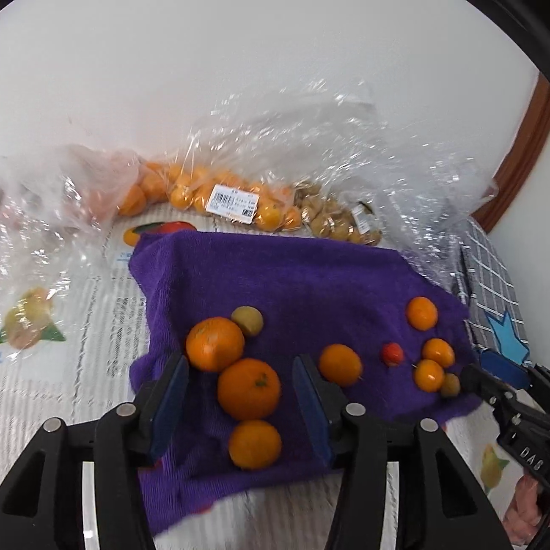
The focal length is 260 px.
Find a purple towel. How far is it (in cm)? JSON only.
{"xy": [286, 275], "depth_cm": 26.4}
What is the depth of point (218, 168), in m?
0.297
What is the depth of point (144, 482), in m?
0.108
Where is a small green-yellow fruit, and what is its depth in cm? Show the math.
Pixel: (246, 320)
Opposite edges: (238, 307), (259, 331)
Apparent size = sqrt((259 - 238)**2 + (331 - 307)**2) = 32 px
True size ~ 2.6 cm
Depth = focal length * true size / apparent size = 260 * 2.6 / 32 = 21.1 cm
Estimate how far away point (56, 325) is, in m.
0.187
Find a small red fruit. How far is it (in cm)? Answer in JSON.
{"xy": [392, 353], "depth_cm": 20.8}
